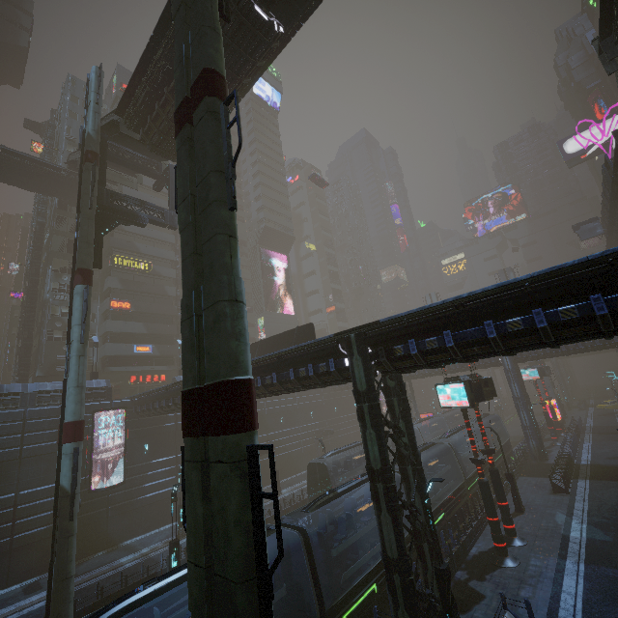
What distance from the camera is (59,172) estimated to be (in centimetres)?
3609

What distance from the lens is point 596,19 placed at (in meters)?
65.4

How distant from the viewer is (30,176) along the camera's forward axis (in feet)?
116

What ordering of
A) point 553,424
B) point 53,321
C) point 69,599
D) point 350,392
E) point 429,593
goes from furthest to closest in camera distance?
point 350,392 → point 553,424 → point 53,321 → point 69,599 → point 429,593

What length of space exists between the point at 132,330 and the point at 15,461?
19.7 m

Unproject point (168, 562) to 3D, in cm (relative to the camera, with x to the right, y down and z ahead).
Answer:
(-894, 1612, 1966)

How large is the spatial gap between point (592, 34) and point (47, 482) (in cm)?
12890

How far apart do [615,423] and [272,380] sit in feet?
182

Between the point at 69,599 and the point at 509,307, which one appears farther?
the point at 69,599

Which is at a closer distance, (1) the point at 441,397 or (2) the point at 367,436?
(2) the point at 367,436

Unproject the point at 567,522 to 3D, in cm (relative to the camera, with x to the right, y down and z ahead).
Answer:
(1608, 1331, 1923)

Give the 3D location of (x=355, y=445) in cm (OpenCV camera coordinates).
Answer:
(413, 1206, 2728)

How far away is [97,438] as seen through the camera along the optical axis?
27328 millimetres

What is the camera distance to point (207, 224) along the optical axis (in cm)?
798

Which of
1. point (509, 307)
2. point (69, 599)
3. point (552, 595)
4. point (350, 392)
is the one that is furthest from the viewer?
point (350, 392)

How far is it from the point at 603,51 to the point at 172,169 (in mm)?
31496

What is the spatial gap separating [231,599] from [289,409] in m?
39.7

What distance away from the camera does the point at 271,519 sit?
84.4 feet

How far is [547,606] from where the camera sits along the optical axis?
1282 centimetres

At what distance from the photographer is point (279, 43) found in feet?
59.2

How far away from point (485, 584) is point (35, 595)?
2707 centimetres

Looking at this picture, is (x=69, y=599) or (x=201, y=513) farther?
(x=69, y=599)

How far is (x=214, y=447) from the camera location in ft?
21.5
